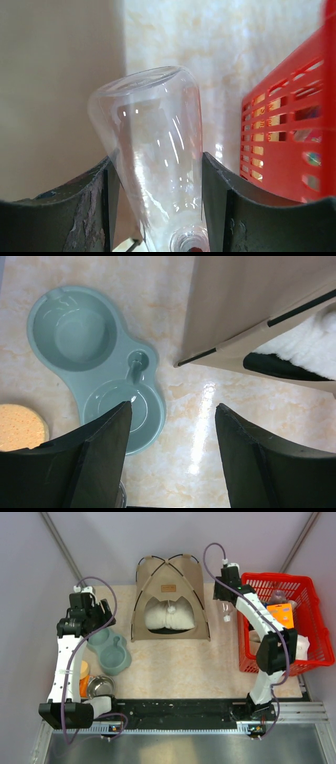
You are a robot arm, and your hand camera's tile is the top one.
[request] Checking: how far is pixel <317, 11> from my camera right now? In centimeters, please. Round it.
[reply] 33 centimeters
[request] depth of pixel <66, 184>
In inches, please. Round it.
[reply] 3 inches
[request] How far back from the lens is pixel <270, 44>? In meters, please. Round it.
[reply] 0.33 meters
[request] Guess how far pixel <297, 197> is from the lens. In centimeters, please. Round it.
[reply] 13 centimeters
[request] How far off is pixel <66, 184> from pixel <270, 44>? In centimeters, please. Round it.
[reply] 36 centimeters
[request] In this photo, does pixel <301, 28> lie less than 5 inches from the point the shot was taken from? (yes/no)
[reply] no
